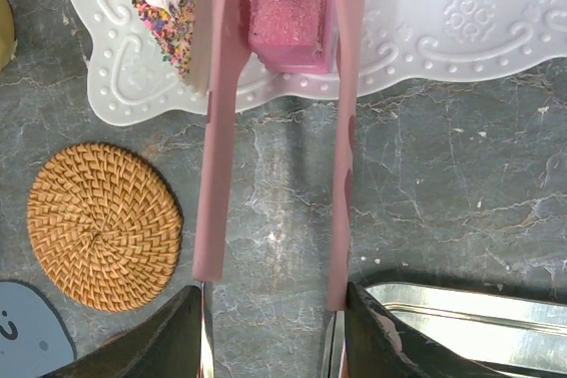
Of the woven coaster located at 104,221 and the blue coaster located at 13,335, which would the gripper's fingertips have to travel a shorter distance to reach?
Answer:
woven coaster
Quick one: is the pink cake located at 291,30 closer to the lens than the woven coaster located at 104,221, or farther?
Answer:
closer
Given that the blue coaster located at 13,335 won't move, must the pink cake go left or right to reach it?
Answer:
left
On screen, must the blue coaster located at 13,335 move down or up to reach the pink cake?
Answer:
up
